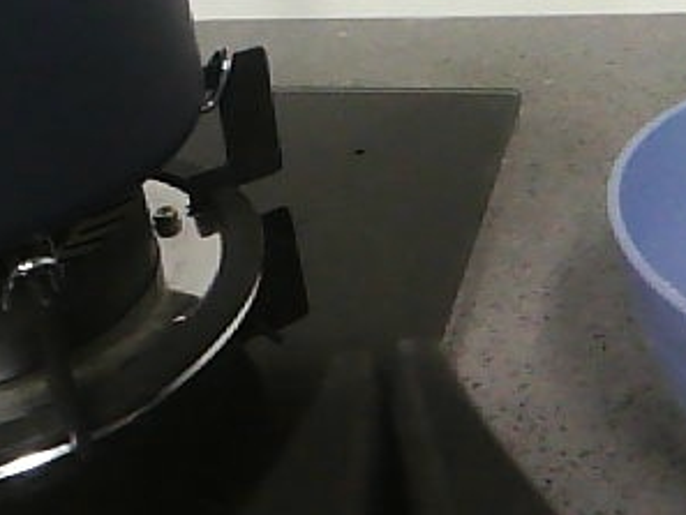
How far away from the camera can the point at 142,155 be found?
312mm

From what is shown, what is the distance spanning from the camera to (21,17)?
0.267 meters

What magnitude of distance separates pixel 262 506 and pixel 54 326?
0.775 ft

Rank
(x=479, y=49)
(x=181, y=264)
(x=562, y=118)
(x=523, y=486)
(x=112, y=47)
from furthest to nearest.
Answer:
(x=479, y=49) → (x=562, y=118) → (x=181, y=264) → (x=112, y=47) → (x=523, y=486)

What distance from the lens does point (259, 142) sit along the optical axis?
1.357 ft

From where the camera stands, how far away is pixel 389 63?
535 millimetres

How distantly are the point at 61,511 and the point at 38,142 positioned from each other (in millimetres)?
95

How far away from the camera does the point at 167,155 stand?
1.065ft

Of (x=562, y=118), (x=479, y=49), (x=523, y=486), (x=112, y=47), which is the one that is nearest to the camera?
(x=523, y=486)

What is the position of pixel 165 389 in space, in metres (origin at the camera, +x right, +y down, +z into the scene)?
(-0.050, 0.037, 0.331)

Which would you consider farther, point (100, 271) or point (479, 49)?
point (479, 49)

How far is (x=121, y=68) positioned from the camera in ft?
0.969

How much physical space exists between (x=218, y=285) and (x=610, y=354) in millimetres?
125

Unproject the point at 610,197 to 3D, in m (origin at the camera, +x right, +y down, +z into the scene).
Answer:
(0.063, -0.014, 0.263)

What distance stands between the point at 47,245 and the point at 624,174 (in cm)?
14.8

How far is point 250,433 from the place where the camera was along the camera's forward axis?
0.318 metres

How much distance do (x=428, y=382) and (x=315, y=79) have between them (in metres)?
0.436

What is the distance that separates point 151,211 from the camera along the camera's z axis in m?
0.412

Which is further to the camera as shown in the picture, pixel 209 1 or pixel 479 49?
pixel 209 1

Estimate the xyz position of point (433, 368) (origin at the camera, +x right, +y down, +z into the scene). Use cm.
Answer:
(0.9, 1.0, 10.9)

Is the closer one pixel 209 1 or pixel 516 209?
pixel 516 209

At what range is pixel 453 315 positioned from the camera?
360 millimetres

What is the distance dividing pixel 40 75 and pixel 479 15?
344 millimetres
